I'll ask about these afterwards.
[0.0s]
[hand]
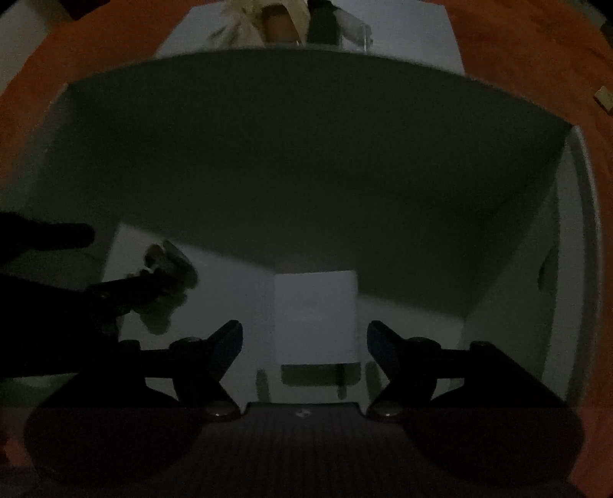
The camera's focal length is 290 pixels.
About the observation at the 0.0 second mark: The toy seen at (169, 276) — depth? 204 mm
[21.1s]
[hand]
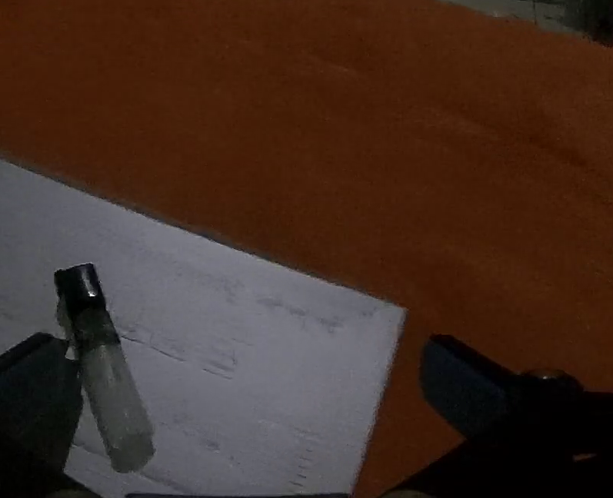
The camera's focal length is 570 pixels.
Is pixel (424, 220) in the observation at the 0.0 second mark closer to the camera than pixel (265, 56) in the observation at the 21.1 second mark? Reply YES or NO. YES
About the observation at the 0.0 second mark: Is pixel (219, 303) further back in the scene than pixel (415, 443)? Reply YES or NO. YES
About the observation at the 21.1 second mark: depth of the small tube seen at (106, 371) 244 mm
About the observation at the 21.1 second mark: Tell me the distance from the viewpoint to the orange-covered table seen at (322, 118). 388 mm
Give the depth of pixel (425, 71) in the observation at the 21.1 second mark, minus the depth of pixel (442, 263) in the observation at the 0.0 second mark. 242 mm
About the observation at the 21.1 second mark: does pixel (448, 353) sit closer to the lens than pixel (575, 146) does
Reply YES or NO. YES
